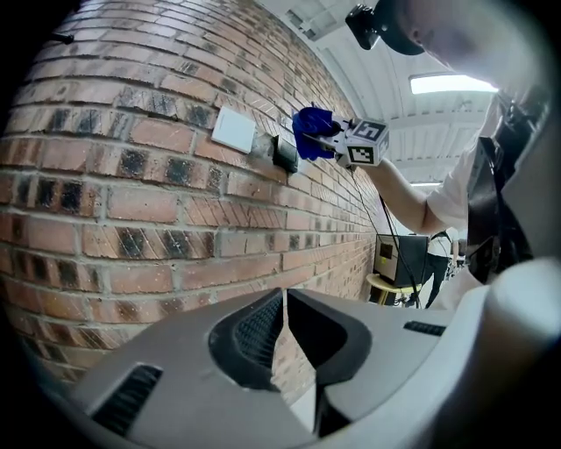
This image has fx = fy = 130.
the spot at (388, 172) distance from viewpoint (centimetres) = 26.2
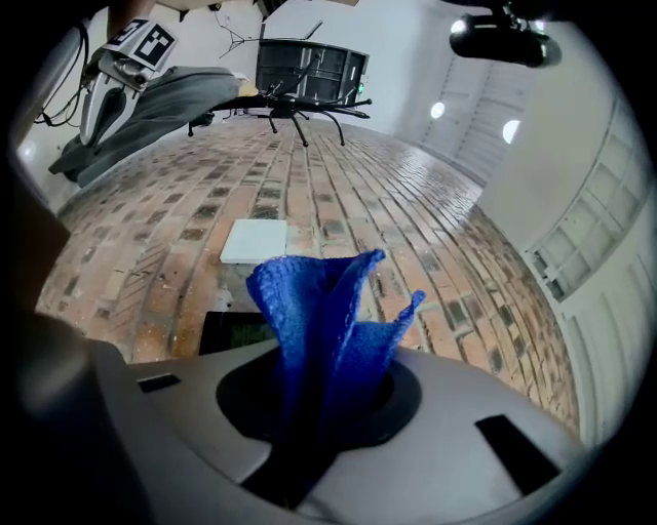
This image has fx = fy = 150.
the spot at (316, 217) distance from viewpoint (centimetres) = 29.0
